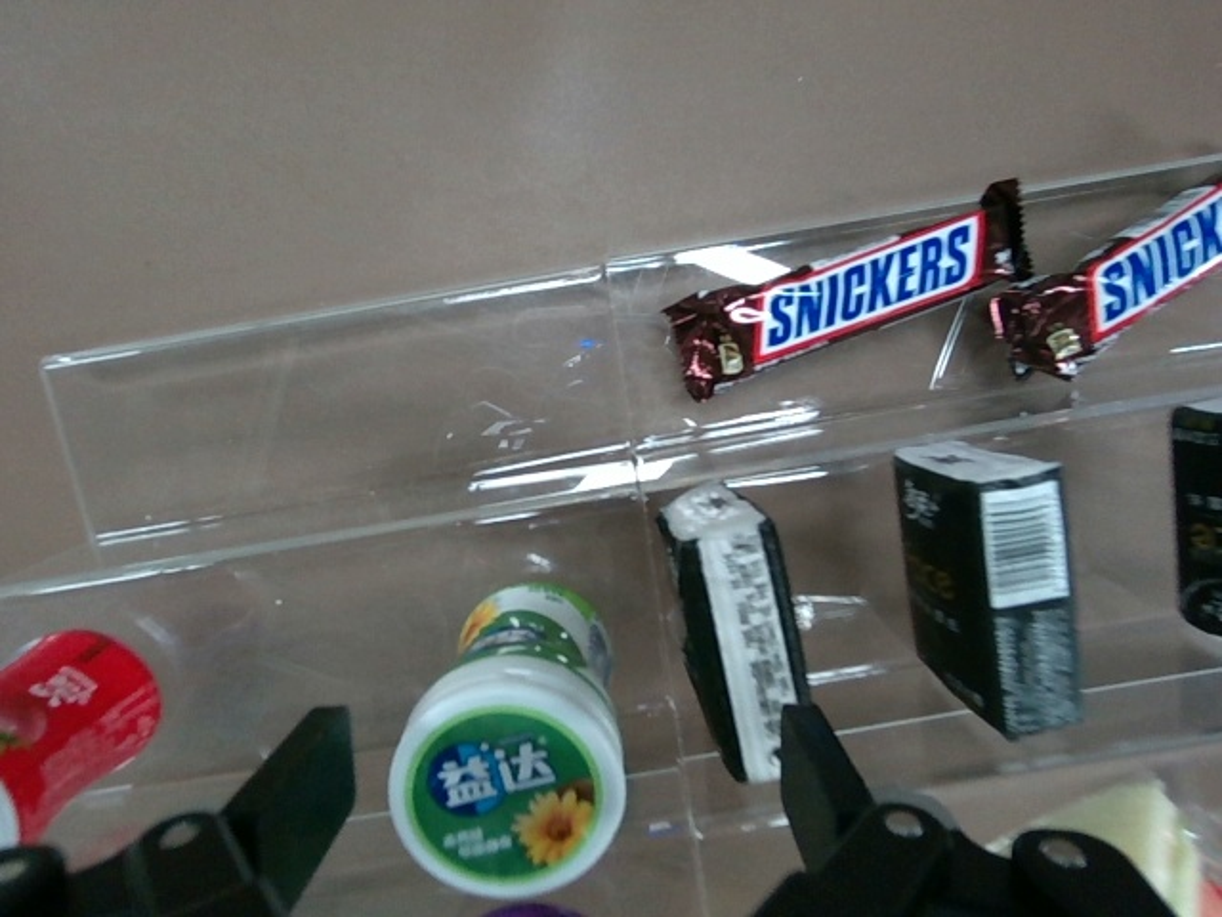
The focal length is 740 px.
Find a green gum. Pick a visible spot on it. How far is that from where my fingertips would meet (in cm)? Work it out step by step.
Where the fingertips would meet: at (573, 712), depth: about 15.5 cm
Green gum: at (508, 786), depth: about 16.9 cm
Ahead = object depth - fingertip depth = 16.9 - 15.5 = 1.4 cm
Right of the fingertips: about -1.6 cm
Down from the fingertips: about 2.2 cm
Total distance = sqrt(ahead^2 + right^2 + down^2) = sqrt(1.4^2 + (-1.6)^2 + 2.2^2) = 3.1 cm
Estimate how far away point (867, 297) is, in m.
0.275
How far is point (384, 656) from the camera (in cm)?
33.5
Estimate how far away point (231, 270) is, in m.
0.316
